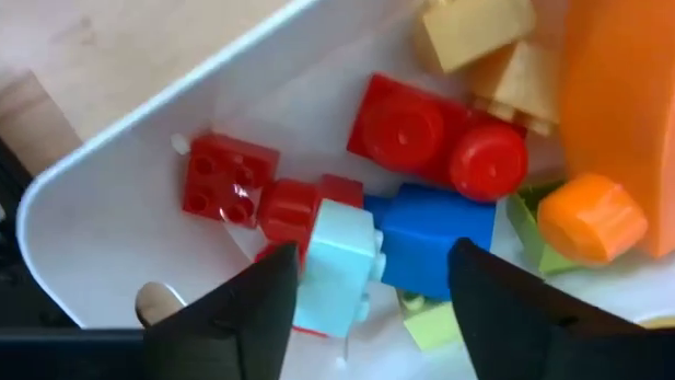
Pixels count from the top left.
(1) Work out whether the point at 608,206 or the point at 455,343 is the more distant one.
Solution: the point at 455,343
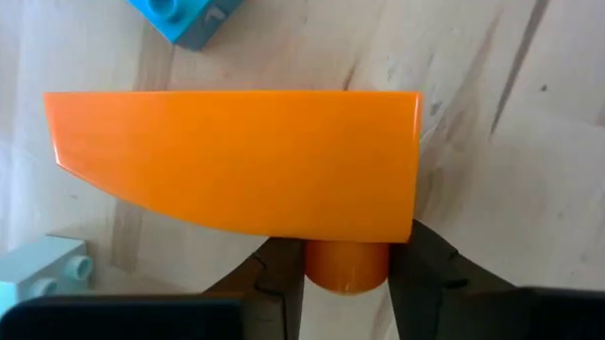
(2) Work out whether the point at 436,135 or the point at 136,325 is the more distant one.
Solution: the point at 436,135
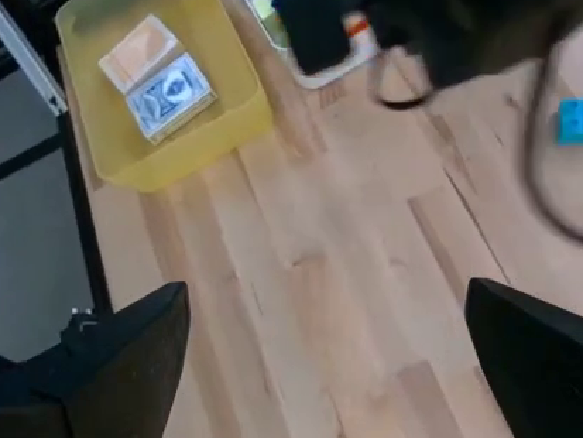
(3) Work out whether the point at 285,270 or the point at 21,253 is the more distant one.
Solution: the point at 21,253
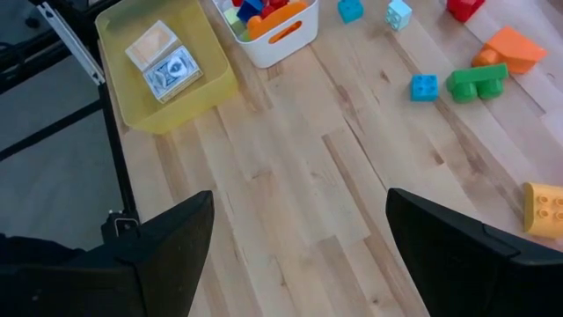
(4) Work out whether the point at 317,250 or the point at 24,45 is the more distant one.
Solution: the point at 24,45
